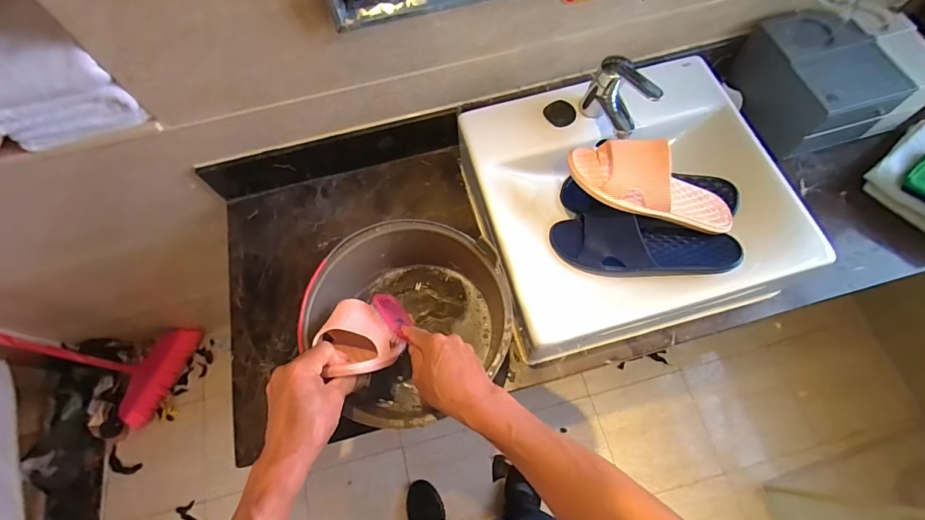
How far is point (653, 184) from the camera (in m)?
0.555
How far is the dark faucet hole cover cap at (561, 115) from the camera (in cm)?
71.0
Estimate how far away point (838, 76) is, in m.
0.632
